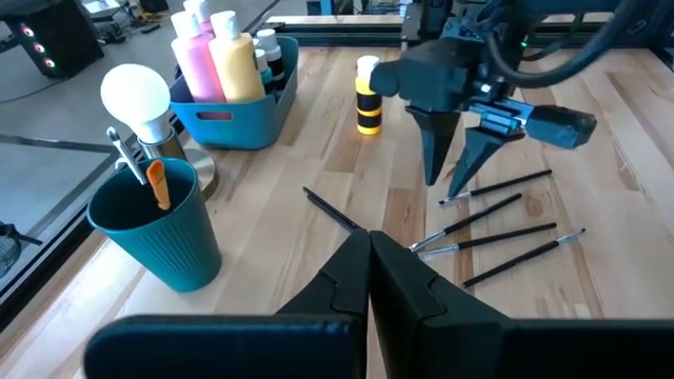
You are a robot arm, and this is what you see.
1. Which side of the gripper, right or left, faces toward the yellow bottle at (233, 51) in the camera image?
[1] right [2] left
2
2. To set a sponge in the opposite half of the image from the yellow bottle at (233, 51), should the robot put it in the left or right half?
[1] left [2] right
2
